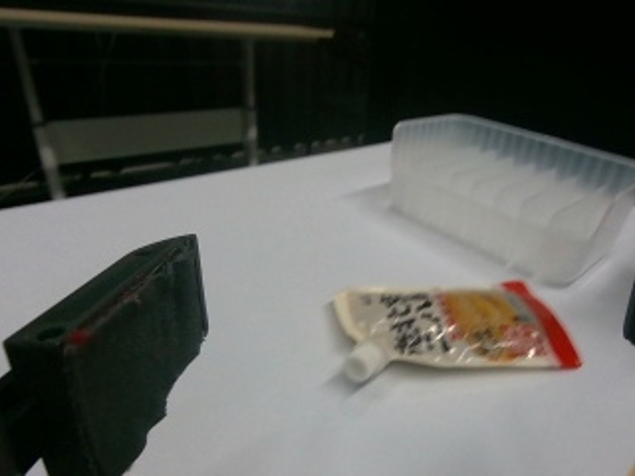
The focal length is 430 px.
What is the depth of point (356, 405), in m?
0.248
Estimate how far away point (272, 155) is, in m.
2.581
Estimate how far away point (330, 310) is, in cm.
32.2
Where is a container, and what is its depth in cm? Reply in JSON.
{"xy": [530, 195], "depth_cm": 40.2}
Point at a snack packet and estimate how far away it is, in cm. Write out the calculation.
Pixel: (441, 328)
Opposite edges: (350, 335), (558, 322)
Size in the image = √((558 − 350)² + (335 − 322)²) = 208 px
Real size ≈ 15.3 cm
Depth = focal length × real size / size in the image = 430 × 15.3 / 208 = 31.6 cm
